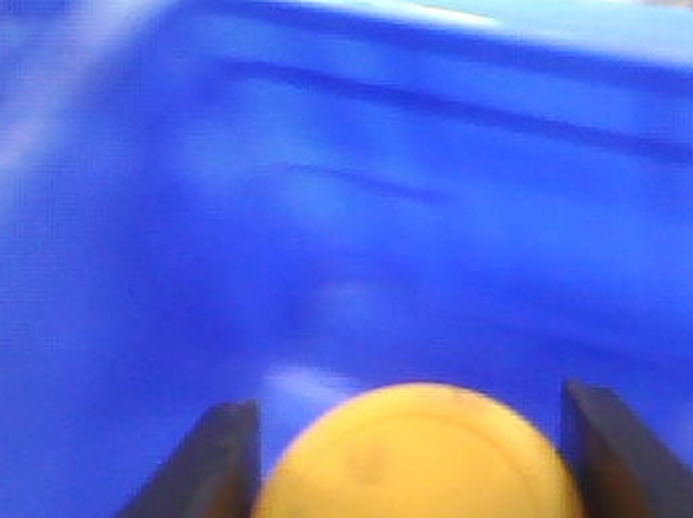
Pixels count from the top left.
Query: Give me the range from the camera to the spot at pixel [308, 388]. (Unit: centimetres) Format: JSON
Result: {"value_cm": 36.3}
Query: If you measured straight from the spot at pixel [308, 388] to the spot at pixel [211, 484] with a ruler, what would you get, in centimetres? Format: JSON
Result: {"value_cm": 26.9}
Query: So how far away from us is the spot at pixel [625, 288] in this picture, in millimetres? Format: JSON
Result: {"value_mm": 294}
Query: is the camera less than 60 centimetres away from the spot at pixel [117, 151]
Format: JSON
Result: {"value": true}
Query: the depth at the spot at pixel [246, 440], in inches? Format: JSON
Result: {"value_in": 4.1}
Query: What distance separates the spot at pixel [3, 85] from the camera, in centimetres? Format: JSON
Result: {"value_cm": 30.1}
